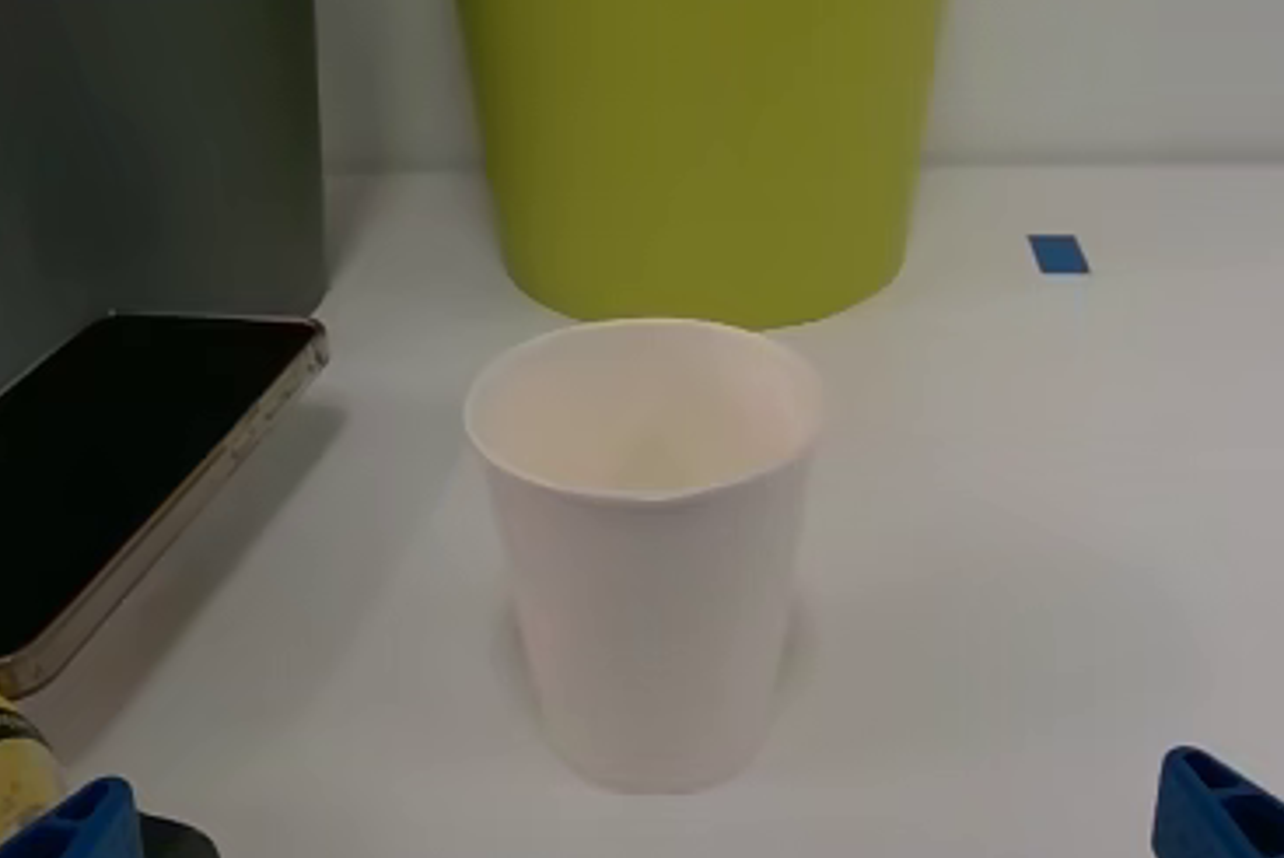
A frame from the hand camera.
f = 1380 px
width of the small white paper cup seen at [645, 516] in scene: 5 centimeters
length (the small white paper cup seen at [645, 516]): 10 centimeters
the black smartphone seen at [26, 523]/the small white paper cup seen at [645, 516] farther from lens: the black smartphone
